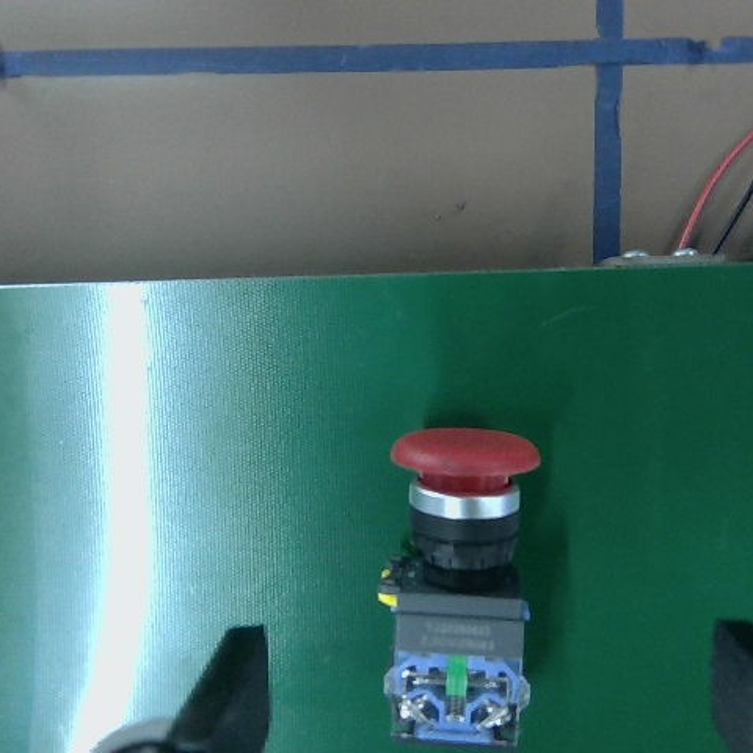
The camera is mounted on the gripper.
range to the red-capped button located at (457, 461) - 19 cm
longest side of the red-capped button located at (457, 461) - 4 cm
